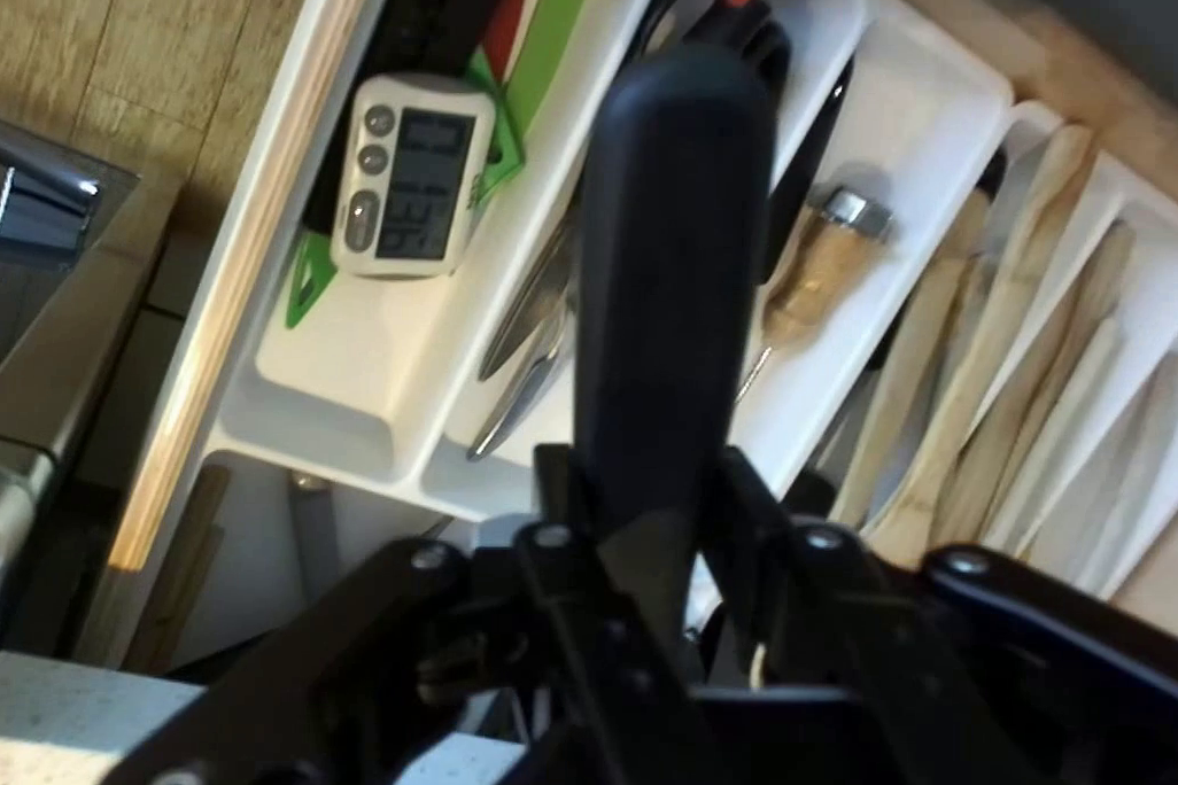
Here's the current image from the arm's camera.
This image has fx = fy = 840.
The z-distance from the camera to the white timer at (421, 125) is 13.2 in.
